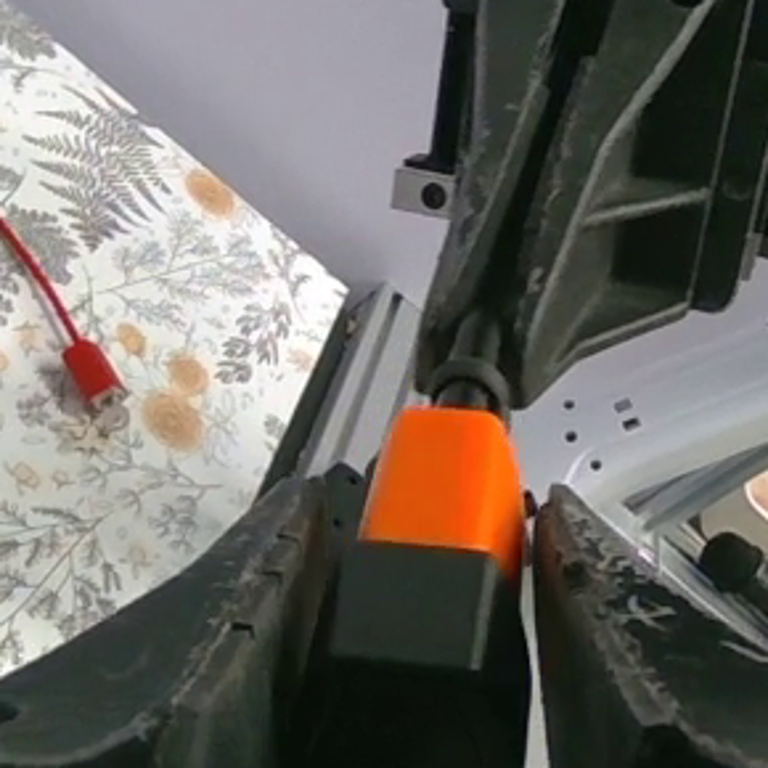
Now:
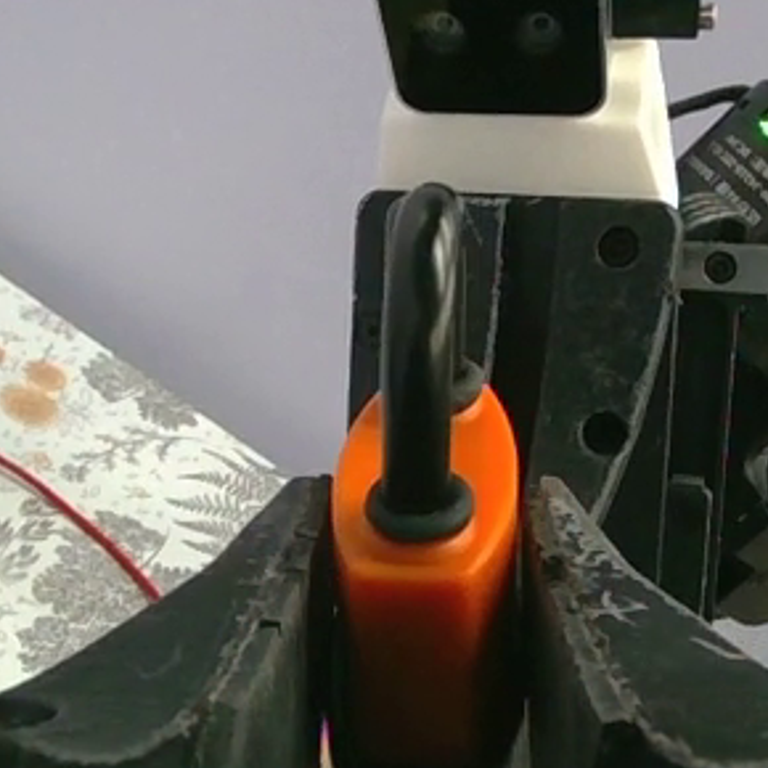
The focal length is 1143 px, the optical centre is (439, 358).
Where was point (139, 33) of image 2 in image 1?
out of view
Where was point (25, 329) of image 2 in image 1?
out of view
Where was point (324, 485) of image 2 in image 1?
moved
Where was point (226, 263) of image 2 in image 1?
out of view
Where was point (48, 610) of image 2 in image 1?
out of view
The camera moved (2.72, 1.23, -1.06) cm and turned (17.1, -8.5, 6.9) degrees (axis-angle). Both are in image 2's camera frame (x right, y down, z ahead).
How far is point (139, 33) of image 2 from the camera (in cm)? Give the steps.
Same point in image 1: out of view, so can't triangulate
Depth: about 80.4 cm
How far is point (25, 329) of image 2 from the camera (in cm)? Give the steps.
Same point in image 1: out of view, so can't triangulate
Depth: about 81.3 cm
